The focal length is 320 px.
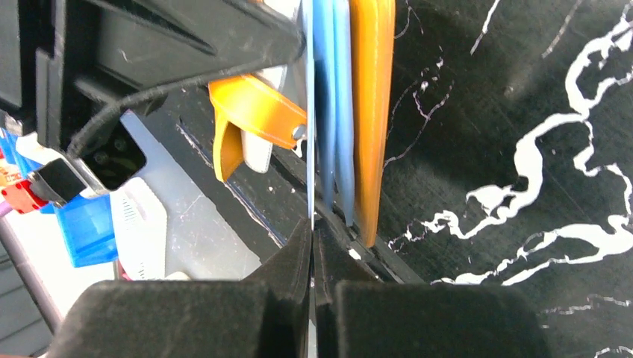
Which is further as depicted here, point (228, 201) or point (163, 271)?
point (163, 271)

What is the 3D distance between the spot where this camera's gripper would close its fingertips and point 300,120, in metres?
0.048

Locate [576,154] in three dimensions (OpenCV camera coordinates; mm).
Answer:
(115, -13, 142)

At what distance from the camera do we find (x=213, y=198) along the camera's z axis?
0.375 m

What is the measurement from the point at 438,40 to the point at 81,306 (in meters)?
0.176

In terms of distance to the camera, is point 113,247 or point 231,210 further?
point 113,247

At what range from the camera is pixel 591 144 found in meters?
0.138

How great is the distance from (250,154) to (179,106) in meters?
0.230

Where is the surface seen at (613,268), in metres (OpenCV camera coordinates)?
(0.137, 0.040, 0.148)

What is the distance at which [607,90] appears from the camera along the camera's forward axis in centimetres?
12.8

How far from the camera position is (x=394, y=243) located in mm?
228

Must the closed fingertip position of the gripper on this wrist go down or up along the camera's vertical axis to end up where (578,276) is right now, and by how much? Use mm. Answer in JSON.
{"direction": "down", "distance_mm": 28}

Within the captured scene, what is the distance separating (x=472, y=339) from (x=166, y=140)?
42.7cm

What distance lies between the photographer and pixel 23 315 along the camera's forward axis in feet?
5.638

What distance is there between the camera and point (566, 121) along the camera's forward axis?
140 mm

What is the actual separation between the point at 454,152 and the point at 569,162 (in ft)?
0.168

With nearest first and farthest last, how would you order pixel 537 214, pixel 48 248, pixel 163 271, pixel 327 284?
pixel 327 284
pixel 537 214
pixel 163 271
pixel 48 248

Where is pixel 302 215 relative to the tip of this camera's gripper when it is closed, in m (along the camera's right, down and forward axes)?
(-0.011, 0.010, 0.138)

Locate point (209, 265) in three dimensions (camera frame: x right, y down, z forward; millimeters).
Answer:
(-152, 117, 457)

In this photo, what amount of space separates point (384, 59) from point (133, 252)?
667 millimetres

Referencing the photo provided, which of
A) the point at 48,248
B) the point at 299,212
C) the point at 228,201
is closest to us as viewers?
the point at 299,212

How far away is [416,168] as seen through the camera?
195 millimetres

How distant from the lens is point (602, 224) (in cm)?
14.5

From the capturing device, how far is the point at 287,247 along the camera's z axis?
0.105 metres

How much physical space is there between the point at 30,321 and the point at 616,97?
242.2 cm

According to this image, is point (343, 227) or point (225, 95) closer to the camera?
point (225, 95)

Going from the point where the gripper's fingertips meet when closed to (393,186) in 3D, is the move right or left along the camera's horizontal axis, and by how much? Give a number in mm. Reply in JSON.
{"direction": "right", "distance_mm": 51}
